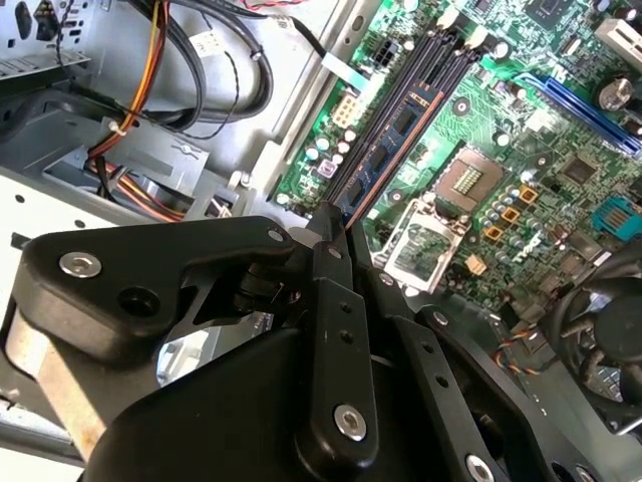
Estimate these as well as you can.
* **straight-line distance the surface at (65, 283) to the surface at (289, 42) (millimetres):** 237
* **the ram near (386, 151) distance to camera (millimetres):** 272
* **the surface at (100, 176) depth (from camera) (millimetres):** 228
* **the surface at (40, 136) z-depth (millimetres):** 214
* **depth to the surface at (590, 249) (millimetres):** 297
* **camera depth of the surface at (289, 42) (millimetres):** 257
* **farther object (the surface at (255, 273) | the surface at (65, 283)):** surface at (255, 273)
